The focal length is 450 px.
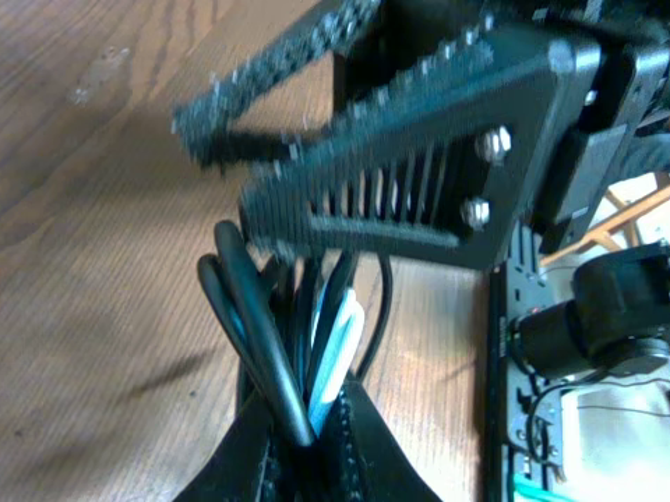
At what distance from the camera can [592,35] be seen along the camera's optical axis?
0.112 m

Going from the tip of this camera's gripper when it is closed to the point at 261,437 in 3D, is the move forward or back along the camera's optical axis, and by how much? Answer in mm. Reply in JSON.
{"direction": "back", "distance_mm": 26}

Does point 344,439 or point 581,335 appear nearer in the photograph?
point 344,439

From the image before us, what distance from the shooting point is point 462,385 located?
40.9 centimetres

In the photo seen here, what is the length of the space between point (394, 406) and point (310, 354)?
0.299 m

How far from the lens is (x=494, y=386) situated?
16.13 inches

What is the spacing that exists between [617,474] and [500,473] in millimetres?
1724

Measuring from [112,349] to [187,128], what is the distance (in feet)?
0.653

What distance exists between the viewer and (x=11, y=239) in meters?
0.274

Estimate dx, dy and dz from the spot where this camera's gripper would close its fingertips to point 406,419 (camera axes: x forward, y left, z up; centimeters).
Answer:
(27.0, -6.2, -10.1)

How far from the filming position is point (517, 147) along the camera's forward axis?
0.107m

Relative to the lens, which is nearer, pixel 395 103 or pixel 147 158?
pixel 395 103

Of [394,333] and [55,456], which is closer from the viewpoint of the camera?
[55,456]

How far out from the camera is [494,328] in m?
0.447

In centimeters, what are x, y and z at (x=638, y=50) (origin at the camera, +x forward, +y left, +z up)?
(10.4, -6.8, 4.5)

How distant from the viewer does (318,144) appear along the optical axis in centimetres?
10.1

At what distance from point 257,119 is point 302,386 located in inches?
15.39

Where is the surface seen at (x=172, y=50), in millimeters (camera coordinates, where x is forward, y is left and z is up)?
(423, 155, 191)

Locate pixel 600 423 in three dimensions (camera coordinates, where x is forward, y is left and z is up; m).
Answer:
(1.772, -1.019, -0.662)

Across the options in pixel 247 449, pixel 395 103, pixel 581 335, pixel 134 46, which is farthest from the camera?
pixel 134 46

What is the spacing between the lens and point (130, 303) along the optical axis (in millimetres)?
295

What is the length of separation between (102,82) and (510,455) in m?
0.452

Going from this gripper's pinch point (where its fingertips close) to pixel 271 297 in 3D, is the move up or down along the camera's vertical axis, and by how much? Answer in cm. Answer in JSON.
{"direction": "up", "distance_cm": 2.4}

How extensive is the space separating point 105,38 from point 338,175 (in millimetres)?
391

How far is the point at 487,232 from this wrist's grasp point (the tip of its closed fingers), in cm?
6.6

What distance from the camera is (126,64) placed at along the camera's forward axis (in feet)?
1.267

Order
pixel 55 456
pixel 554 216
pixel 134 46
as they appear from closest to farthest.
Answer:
1. pixel 554 216
2. pixel 55 456
3. pixel 134 46
